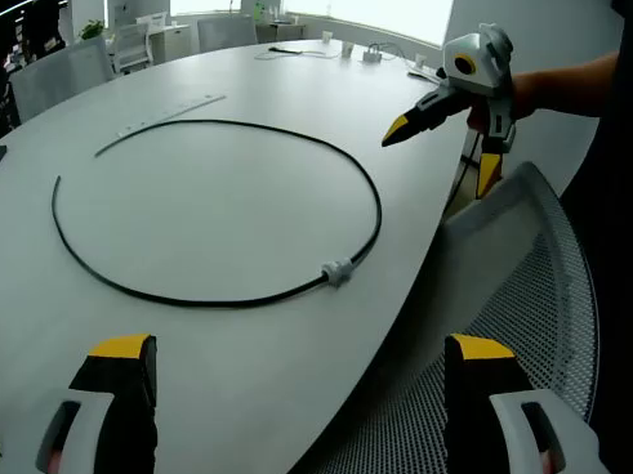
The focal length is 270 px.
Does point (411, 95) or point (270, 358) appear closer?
point (270, 358)

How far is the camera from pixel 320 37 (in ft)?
7.36

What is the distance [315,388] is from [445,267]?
0.22m

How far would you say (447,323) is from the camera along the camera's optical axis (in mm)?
252

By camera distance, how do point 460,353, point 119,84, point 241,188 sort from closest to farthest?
point 460,353
point 241,188
point 119,84

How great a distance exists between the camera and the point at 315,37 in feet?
7.47

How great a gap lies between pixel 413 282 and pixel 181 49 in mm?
3756

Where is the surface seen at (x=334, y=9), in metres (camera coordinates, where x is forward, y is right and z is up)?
(2.017, 0.224, 2.248)

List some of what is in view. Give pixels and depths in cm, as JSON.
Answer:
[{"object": "chair", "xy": [515, 294], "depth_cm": 20.6}]

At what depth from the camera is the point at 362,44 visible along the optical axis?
2087 millimetres

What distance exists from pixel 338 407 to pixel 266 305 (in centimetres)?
12.1

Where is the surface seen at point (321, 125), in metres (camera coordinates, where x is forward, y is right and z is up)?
(0.551, 0.013, 0.238)

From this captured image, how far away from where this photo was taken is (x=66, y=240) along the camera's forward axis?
25.3cm

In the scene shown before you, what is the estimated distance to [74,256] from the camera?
0.24 metres

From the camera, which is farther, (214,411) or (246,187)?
(246,187)

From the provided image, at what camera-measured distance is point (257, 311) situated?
255 millimetres

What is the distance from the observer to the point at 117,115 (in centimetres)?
50.3

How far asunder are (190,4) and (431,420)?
4859 mm
